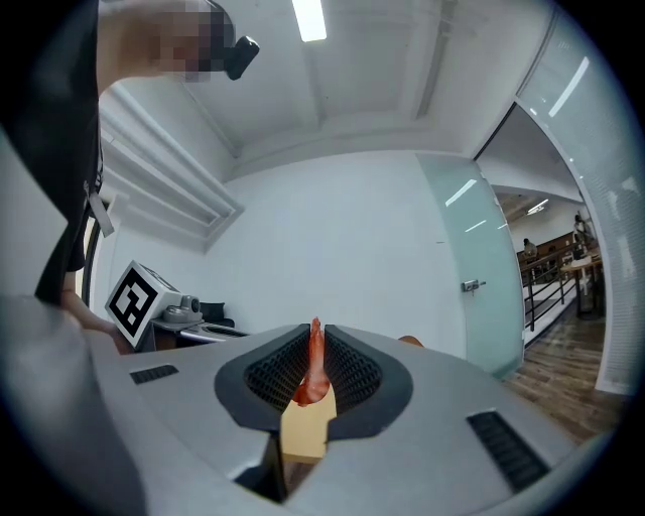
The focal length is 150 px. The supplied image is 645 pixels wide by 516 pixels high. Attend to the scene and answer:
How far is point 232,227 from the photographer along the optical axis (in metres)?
1.45

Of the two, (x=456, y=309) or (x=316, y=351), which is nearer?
(x=316, y=351)

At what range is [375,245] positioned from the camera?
3.901ft

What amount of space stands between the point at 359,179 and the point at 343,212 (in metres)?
0.39

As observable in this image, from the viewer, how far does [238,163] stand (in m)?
1.84

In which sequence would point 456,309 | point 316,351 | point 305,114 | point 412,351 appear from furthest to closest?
point 305,114
point 456,309
point 316,351
point 412,351

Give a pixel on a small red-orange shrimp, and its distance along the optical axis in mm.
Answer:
(310, 379), 92 mm

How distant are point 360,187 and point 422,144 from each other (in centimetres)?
130.6

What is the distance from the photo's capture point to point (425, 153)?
1276 mm

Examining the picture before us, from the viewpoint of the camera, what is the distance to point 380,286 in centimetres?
111.0

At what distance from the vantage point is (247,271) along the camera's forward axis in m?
1.30

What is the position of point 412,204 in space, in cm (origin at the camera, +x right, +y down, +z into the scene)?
(83.0, -45.8, 122.1)

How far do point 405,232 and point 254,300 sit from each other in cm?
141.9

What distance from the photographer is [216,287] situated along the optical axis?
51.87 inches

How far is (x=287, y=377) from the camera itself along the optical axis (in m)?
0.08

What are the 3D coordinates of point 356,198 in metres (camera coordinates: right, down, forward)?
(0.318, -0.511, 1.309)

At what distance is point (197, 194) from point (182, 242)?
51.1 cm
